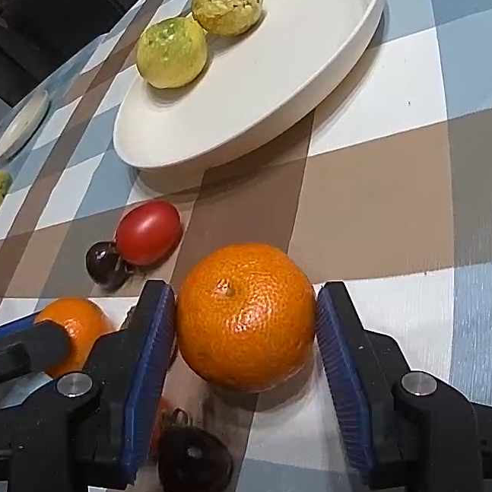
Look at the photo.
> Should a person facing the camera turn right to look at the red tomato at (147, 231)?
Yes
> Starting a slow upward pan at the bottom of the picture, which would a viewer see before the other: the red tomato at (147, 231) or the dark round fruit at (194, 461)?
The dark round fruit
> Should a centred tool travel towards or away from the right side of the frame to grab the red tomato at (147, 231)?
Away from
